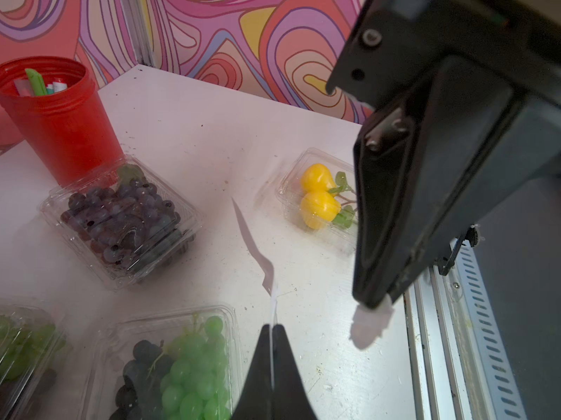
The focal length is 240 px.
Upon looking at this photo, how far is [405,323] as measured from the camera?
0.343 metres

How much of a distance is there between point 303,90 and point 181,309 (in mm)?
600

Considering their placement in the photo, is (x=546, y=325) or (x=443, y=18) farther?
(x=546, y=325)

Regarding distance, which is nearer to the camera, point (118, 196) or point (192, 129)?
point (118, 196)

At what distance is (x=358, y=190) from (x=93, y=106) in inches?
15.07

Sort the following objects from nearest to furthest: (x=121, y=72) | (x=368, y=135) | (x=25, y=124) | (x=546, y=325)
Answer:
(x=368, y=135) → (x=25, y=124) → (x=546, y=325) → (x=121, y=72)

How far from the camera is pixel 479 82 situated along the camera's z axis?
7.6 cm

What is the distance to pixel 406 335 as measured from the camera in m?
0.331

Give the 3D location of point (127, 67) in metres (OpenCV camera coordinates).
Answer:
(-0.434, -0.378, 0.638)

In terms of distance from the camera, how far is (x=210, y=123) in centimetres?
53.6

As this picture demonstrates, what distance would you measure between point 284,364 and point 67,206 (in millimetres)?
359

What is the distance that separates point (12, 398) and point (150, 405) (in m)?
0.115

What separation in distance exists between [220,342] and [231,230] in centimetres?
17.2

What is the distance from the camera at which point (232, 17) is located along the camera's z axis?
22.45 inches

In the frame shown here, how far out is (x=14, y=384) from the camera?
7.82 inches

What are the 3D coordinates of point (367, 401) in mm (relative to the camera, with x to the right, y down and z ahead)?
(99, 206, 279)

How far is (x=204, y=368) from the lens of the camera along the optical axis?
0.726ft

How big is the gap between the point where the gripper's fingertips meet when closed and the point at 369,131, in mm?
103

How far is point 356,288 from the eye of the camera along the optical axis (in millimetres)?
97

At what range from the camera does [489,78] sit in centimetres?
7.6

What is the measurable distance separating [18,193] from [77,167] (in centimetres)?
11.7

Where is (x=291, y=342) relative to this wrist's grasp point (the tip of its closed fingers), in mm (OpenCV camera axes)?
(17, 107, 203)

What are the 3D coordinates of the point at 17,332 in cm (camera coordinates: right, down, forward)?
(-25.4, 11.1, 21.8)

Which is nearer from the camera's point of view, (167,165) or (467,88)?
(467,88)

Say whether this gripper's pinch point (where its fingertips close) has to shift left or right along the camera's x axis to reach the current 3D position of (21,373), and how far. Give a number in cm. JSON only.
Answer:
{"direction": "left", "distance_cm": 23.0}

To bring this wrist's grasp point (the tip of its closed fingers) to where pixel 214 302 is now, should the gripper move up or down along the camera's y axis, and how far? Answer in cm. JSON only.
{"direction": "down", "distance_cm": 6.6}

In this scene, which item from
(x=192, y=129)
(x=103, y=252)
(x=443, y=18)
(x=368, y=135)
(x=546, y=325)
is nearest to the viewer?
(x=443, y=18)
